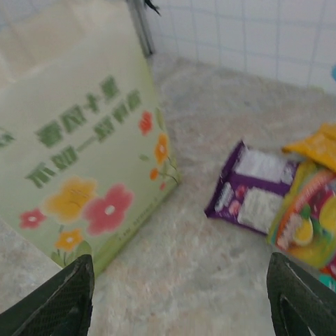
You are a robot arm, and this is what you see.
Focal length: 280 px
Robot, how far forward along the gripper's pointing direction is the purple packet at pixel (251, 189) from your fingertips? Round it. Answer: 10 inches
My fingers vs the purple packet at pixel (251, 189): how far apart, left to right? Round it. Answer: Right by 4 inches
